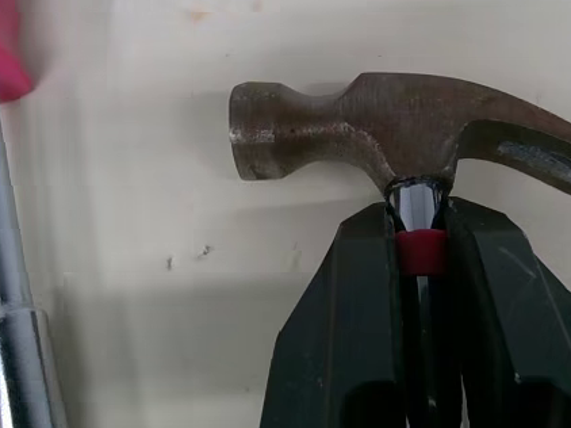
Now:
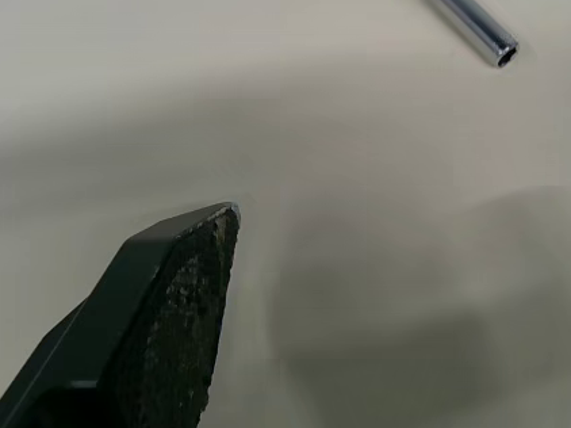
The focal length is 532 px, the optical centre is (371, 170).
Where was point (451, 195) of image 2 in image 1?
out of view
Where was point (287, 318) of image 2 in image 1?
out of view
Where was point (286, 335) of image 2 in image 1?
out of view
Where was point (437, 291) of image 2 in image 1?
out of view
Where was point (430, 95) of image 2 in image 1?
out of view
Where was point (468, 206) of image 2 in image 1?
out of view
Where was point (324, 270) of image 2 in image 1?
out of view
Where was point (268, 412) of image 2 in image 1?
out of view
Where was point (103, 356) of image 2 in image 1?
on the gripper
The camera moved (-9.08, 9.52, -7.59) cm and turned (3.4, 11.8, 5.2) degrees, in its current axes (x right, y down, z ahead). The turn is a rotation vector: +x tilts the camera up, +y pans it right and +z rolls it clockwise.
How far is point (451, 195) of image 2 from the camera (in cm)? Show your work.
Same point in image 1: out of view, so can't triangulate
Depth by eye ≈ 12.0 cm
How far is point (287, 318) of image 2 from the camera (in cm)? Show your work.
Same point in image 1: out of view, so can't triangulate
Depth by eye ≈ 10.3 cm
